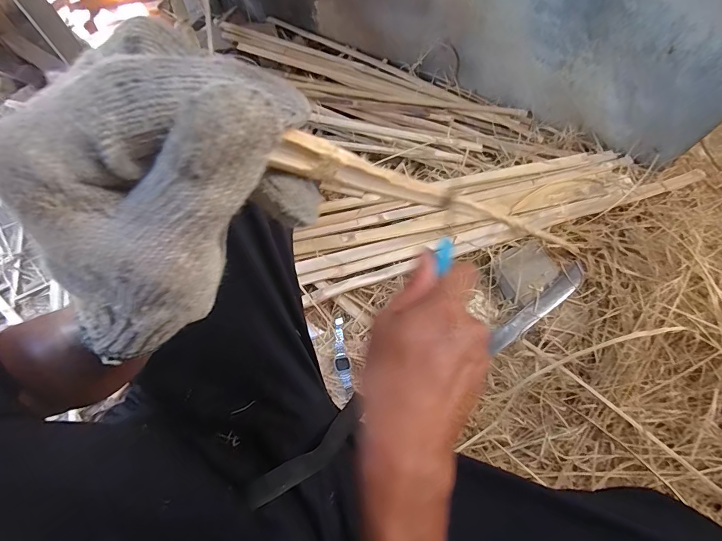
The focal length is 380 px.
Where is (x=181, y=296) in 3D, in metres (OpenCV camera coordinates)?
(-0.064, 0.009, 0.136)

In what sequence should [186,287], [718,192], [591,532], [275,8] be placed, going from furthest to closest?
[275,8]
[718,192]
[591,532]
[186,287]

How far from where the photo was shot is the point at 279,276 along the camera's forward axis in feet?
1.286

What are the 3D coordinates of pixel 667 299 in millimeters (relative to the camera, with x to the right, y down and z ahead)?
(523, 50, 651)

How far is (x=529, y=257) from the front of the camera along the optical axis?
2.509 feet

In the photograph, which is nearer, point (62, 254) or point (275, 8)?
point (62, 254)

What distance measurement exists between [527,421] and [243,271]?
582 millimetres

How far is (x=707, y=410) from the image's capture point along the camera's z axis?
59.3 cm

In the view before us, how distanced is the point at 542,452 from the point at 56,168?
0.742 m

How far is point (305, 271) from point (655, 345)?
2.109 feet

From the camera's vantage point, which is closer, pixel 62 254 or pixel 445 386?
pixel 62 254

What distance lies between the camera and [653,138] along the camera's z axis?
77.5 cm

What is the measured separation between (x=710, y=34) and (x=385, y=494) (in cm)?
83.1

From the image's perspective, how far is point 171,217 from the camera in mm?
114

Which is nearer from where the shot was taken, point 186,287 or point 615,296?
point 186,287

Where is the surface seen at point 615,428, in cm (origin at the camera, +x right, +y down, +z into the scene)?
(41.8, 25.9, 62.6)

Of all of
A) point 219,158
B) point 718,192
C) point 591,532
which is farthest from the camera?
point 718,192

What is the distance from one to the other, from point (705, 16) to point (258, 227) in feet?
2.475

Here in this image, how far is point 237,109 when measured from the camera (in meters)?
0.100

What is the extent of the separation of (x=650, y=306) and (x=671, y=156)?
0.359 meters

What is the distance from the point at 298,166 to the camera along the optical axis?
0.479 feet

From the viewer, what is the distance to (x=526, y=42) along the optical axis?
765 millimetres

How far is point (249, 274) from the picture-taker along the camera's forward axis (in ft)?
1.223
